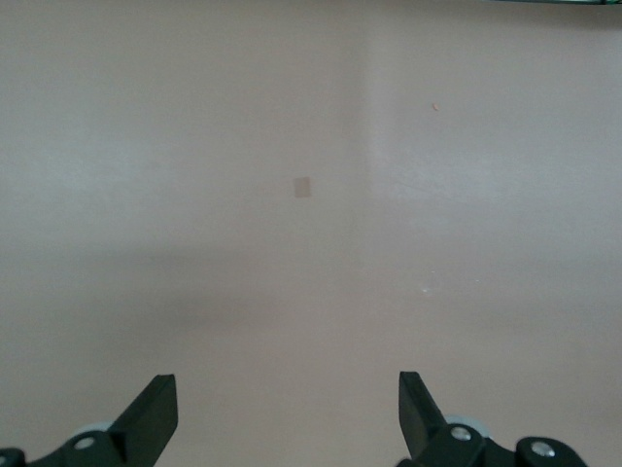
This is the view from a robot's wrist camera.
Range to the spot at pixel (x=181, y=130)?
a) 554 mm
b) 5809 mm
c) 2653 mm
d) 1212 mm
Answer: a
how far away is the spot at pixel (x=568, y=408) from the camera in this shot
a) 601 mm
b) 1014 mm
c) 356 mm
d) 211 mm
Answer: a
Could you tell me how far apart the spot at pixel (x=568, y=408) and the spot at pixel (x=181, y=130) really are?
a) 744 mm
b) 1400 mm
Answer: a
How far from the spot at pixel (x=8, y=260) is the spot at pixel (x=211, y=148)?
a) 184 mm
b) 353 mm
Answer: b
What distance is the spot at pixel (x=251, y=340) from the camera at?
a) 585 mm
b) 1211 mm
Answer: a
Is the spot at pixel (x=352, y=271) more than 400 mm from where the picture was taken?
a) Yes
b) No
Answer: a
